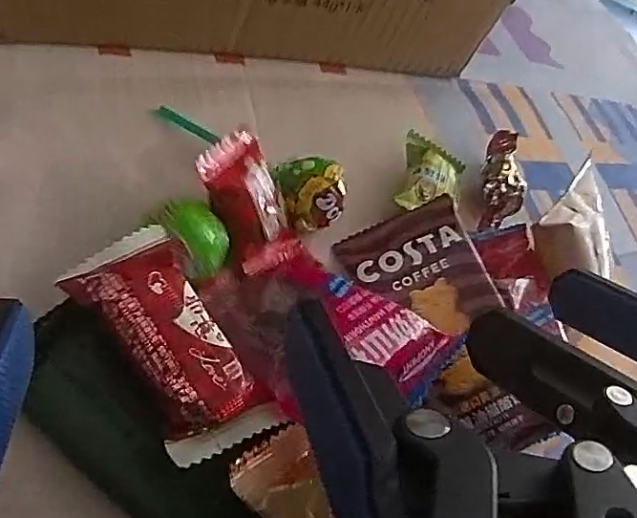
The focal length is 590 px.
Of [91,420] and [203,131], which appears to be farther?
[203,131]

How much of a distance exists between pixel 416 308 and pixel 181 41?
14.0cm

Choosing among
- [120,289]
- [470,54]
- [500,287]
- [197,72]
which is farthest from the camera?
[470,54]

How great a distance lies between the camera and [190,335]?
5.41 inches

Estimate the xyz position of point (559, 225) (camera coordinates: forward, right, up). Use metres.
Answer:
(0.205, 0.090, 0.009)

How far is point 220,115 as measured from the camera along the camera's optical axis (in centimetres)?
22.0

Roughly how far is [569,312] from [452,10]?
0.472ft

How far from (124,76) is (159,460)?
148mm

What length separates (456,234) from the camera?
0.200 m

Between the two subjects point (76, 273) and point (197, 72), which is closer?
point (76, 273)

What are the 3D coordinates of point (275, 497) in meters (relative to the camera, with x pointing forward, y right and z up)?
(0.131, -0.007, -0.056)

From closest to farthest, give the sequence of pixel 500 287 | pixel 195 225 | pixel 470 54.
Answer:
pixel 195 225 → pixel 500 287 → pixel 470 54

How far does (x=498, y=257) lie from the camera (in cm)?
21.8

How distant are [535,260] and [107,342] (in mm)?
159

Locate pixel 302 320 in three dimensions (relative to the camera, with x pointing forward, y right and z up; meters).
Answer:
(0.112, -0.003, -0.012)

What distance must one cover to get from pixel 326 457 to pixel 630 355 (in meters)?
0.127

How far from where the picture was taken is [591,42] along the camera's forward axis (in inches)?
16.11

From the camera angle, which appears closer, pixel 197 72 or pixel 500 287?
pixel 500 287

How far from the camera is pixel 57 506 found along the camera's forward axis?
0.130 m

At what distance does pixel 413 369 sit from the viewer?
14.6 centimetres

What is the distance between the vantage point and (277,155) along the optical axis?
0.723ft

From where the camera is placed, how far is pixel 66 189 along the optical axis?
17.7 centimetres

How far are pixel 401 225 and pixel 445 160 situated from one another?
0.156 ft
